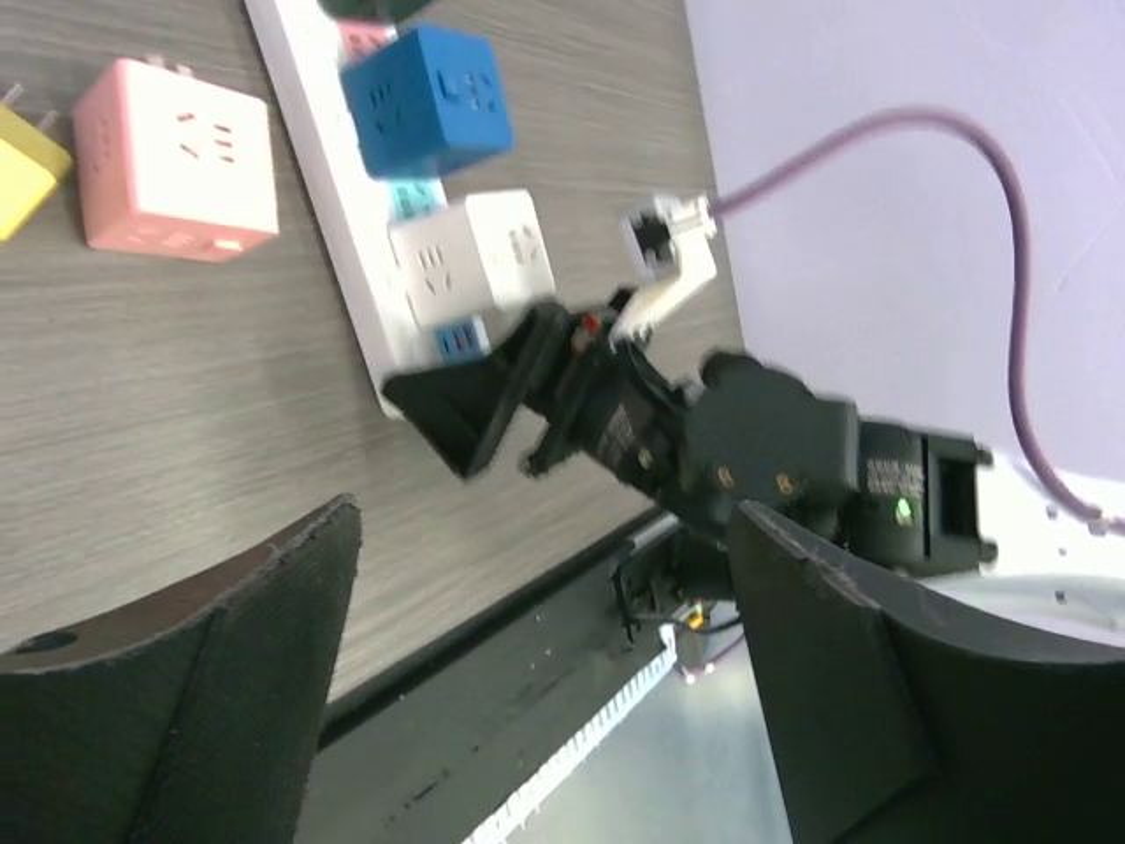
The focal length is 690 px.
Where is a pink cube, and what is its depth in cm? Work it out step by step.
Position in the image: (176, 160)
Opposite edges: (169, 69), (180, 257)
Span in pixels = sqrt((180 - 169)^2 + (257 - 69)^2) = 188 px
True span: about 7.9 cm
Depth = focal length * true span / span in pixels = 690 * 7.9 / 188 = 29.0 cm
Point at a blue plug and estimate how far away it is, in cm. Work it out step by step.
Position in the image: (428, 97)
Opposite edges: (355, 121), (499, 81)
Span in pixels = sqrt((499 - 355)^2 + (121 - 81)^2) = 149 px
True span: about 7.8 cm
Depth = focal length * true span / span in pixels = 690 * 7.8 / 149 = 36.1 cm
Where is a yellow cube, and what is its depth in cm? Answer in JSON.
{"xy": [27, 167], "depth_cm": 25.3}
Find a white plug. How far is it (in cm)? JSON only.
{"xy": [475, 254], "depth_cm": 35.9}
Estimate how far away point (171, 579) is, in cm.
30.7
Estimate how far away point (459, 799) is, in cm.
42.3
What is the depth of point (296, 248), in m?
0.37
